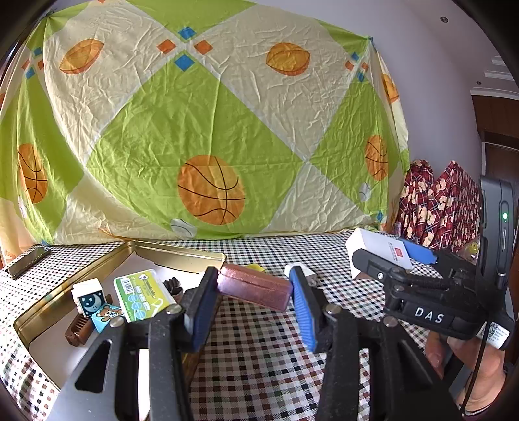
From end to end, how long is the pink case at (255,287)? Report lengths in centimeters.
Estimated 4.1 cm.
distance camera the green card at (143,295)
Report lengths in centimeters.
The green card at (143,295) sits about 15.8 cm away.
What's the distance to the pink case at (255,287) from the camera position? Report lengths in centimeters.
10.2 cm from the camera.
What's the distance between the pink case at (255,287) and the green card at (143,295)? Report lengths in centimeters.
My estimate is 12.5 cm.
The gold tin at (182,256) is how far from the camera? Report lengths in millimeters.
I'd estimate 316 mm.
